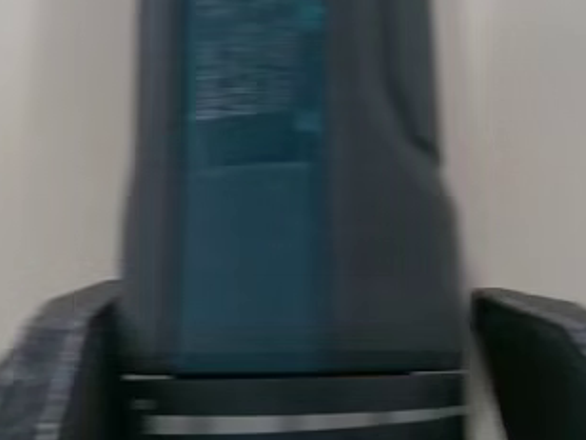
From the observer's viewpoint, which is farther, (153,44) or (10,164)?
(10,164)

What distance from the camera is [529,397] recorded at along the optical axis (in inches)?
3.25

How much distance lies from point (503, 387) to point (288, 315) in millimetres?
31

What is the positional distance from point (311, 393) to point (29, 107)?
0.205 feet

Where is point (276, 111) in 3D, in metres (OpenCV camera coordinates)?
(-0.002, -0.011, 0.076)

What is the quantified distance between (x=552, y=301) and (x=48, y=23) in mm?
80

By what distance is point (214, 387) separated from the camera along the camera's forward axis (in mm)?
73

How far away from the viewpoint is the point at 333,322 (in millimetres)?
74

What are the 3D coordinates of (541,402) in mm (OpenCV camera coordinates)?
(26, 19, 80)

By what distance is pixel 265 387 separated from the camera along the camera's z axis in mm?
73

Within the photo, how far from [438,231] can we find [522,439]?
0.085ft

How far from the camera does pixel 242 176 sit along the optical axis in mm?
75

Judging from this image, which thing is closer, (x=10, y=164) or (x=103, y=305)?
(x=103, y=305)

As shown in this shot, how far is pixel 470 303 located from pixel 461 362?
1.6cm

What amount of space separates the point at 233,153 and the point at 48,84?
4.6cm

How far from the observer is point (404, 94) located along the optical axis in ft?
0.27

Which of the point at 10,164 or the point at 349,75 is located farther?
the point at 10,164

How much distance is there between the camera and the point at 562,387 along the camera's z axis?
7.7 centimetres

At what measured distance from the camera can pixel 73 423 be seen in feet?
0.22

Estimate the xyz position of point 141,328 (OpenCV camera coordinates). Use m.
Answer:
(-0.015, 0.011, 0.077)

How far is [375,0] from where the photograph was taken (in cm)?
8.1
